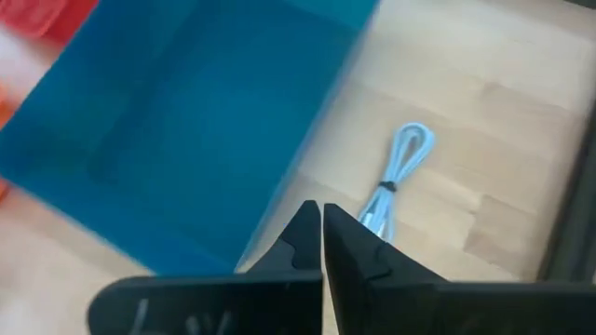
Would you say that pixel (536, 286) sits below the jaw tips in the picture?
Yes.
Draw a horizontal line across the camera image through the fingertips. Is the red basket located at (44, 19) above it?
Yes.
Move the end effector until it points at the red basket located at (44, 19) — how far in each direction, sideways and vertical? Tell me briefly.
That's 21.3 cm to the left and 8.1 cm up.
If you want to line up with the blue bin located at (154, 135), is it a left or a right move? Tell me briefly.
From what I can see, left.
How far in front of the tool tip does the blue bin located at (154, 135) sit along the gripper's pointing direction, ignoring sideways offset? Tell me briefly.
Still 15.6 cm.
